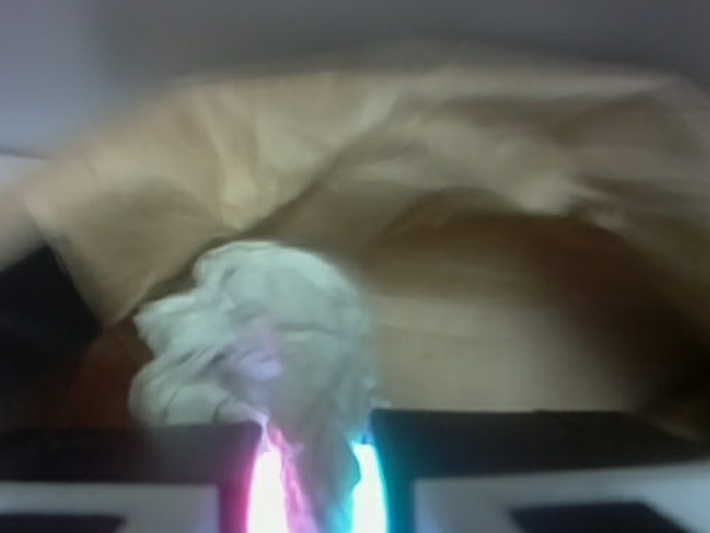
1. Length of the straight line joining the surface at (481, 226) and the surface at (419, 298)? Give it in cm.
About 3.4 centimetres apart.
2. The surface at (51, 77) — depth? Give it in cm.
17.9 centimetres.
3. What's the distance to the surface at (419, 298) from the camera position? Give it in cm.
17.5 centimetres or so.
